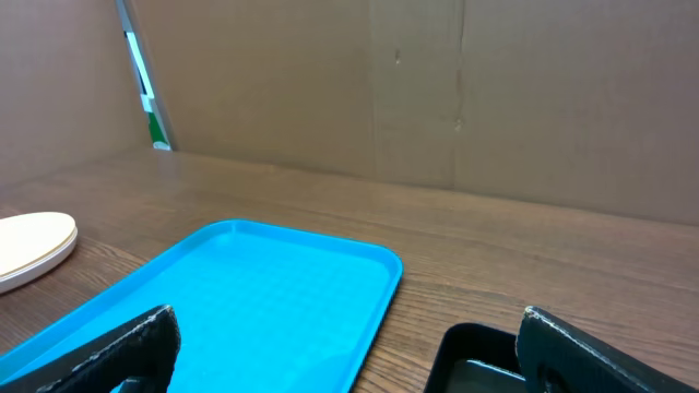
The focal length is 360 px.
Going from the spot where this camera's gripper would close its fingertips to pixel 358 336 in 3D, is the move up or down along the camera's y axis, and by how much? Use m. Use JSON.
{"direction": "down", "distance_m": 0.097}

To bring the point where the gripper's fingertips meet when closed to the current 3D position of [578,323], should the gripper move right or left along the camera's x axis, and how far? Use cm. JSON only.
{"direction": "right", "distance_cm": 22.2}

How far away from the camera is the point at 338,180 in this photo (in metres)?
0.71

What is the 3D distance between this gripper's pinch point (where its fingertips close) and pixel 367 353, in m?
0.23

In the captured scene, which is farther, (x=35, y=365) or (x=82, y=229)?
(x=82, y=229)

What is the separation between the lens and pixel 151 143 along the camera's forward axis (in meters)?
1.06

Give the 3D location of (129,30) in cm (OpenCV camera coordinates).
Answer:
(-55.8, -42.5, 90.2)

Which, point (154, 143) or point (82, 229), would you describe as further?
point (154, 143)

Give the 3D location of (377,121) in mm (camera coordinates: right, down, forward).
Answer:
(57, -134, 648)

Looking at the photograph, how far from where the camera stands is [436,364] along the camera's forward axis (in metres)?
0.26

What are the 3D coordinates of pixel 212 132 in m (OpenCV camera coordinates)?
(-0.337, -0.158, 0.891)

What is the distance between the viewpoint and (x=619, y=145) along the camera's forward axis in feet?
1.60

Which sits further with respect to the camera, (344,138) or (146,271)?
(344,138)

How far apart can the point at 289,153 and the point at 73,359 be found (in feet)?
2.42

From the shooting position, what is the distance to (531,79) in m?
0.51

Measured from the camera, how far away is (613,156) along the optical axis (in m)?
0.50

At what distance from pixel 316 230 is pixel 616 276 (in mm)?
374

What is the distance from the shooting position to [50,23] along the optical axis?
2.636 feet

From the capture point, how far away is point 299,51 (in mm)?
665

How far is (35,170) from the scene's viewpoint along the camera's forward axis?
82.2 centimetres

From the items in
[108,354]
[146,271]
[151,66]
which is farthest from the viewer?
[151,66]

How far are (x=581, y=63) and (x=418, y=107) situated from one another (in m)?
0.23

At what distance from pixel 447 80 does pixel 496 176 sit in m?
0.18

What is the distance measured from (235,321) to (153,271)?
15.3cm

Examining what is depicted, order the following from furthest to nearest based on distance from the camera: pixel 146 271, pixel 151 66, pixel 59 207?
pixel 151 66 → pixel 59 207 → pixel 146 271

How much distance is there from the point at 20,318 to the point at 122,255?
125mm

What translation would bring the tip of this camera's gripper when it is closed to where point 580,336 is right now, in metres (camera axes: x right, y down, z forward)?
(0.049, -0.005, -0.022)
